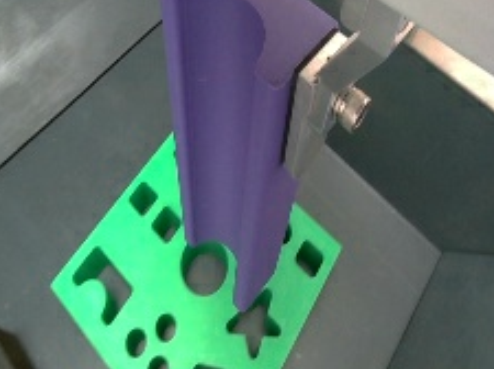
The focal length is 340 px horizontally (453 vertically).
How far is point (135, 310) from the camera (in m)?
0.359
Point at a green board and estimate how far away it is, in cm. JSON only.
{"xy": [154, 308], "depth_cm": 35.9}
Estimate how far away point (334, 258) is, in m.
0.382
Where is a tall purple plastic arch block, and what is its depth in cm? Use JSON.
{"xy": [238, 36], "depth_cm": 14.2}
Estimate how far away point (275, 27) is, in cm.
12.1
